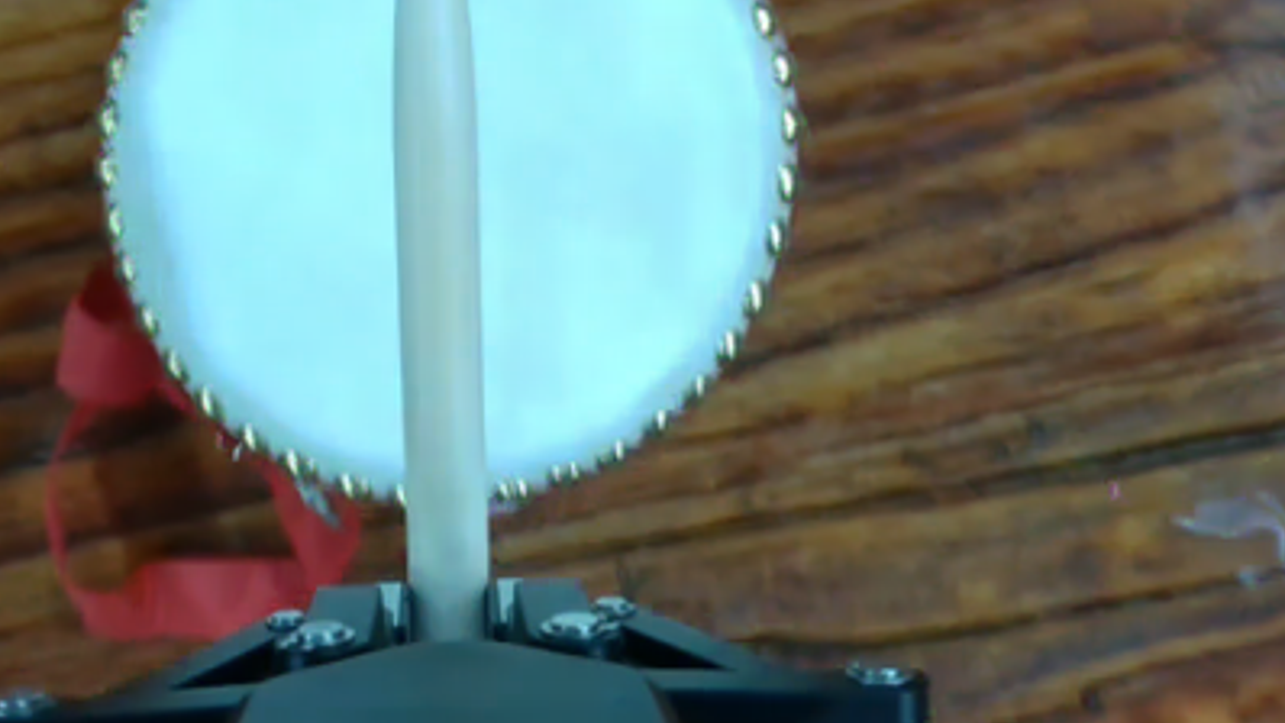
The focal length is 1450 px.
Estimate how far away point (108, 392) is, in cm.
42.3
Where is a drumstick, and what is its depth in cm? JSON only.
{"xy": [456, 376], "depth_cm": 17.2}
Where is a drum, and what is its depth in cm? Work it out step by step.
Location: (634, 91)
Edge pixels: (104, 146), (795, 146)
Apparent size = 795 - 104 = 691 px
Physical size ≈ 16.1 cm
Depth = focal length * physical size / apparent size = 1450 * 16.1 / 691 = 33.8 cm
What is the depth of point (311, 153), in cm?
33.7
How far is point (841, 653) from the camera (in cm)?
45.9
